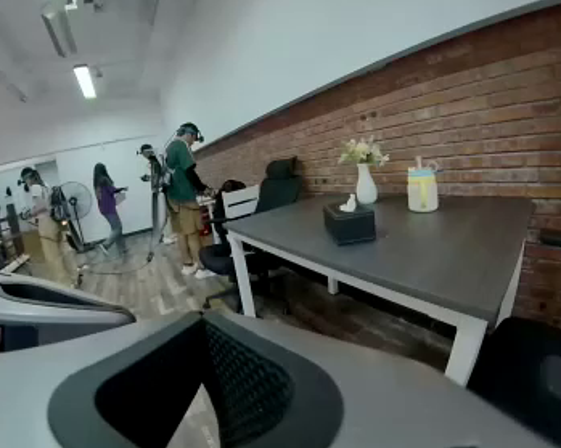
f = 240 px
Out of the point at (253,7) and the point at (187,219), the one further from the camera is the point at (187,219).
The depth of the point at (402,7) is 2.7 ft.
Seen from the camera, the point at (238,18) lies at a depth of 5.3 ft.
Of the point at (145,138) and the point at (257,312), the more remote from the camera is the point at (145,138).
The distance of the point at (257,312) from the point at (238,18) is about 7.9 ft.
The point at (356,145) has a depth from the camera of 4.0 ft.
